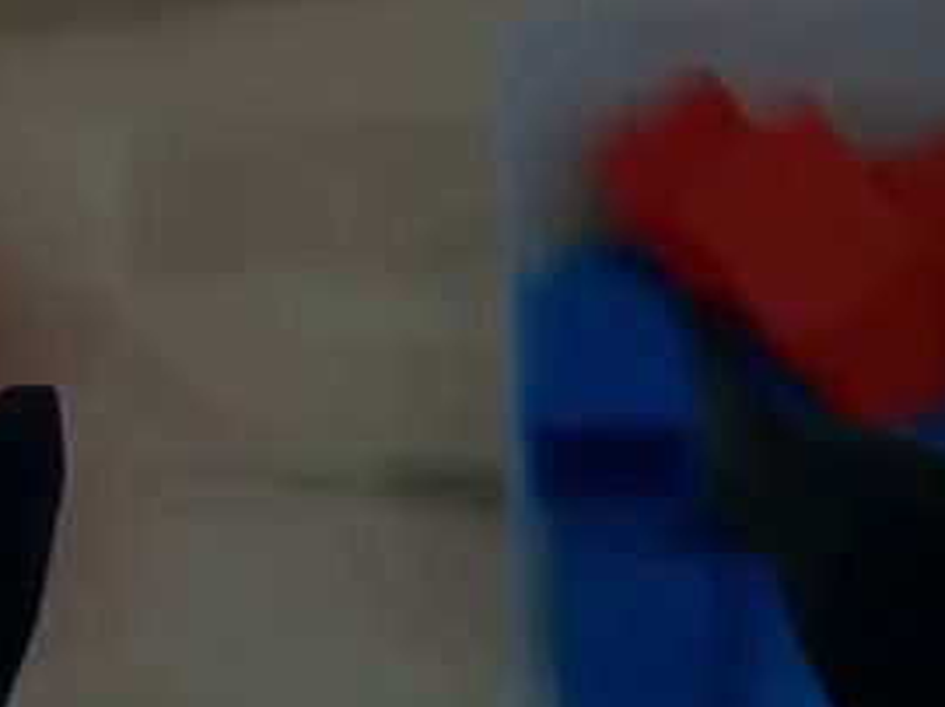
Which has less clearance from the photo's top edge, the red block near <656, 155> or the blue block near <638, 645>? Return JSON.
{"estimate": "the red block"}

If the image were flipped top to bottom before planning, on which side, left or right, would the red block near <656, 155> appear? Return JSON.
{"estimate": "right"}

